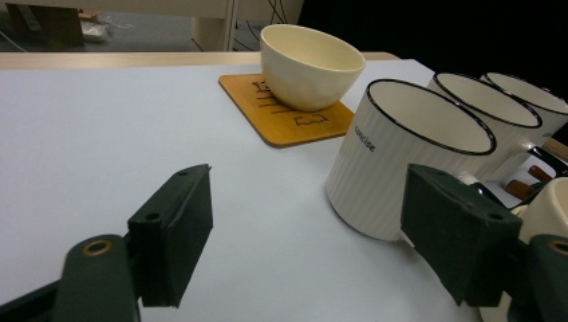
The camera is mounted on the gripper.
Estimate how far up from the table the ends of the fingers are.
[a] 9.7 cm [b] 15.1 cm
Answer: a
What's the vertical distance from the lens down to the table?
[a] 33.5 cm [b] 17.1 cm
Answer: b
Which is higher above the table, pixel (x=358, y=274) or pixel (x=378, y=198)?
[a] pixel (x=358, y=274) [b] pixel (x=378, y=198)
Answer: b
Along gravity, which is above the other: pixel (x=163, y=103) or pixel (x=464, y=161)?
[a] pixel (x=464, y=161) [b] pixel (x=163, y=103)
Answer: a
